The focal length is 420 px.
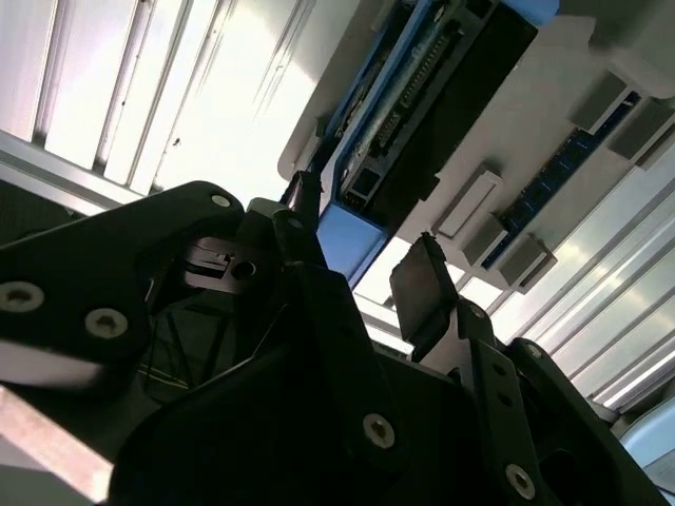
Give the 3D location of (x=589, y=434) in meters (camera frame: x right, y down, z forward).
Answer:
(0.056, 0.040, 0.091)

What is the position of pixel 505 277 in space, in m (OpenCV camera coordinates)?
(0.126, 0.020, 0.310)

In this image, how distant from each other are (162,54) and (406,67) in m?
0.188

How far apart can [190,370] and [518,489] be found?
1.330 meters

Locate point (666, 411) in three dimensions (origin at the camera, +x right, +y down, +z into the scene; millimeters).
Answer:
(299, 145, 374)

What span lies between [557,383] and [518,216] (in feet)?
0.651

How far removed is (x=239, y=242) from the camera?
101 millimetres

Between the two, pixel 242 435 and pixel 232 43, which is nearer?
pixel 242 435

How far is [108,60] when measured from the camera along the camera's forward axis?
0.253m

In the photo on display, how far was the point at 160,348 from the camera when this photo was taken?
134.3 centimetres

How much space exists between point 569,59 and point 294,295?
247 millimetres

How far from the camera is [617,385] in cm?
39.8

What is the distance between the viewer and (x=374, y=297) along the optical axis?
34.7 cm

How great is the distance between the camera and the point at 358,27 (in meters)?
0.241

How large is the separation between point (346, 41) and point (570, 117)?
0.148m

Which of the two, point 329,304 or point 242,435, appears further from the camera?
point 329,304

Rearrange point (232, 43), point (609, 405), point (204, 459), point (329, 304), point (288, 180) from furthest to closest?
point (609, 405) > point (288, 180) > point (232, 43) > point (329, 304) > point (204, 459)

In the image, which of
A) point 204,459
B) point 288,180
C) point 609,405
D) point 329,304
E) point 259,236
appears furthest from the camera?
point 609,405

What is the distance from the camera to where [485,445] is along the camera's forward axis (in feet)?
0.235

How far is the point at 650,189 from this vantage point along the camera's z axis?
0.296m

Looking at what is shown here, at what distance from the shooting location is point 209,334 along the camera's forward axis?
1381mm

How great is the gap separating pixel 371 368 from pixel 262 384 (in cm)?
1.9
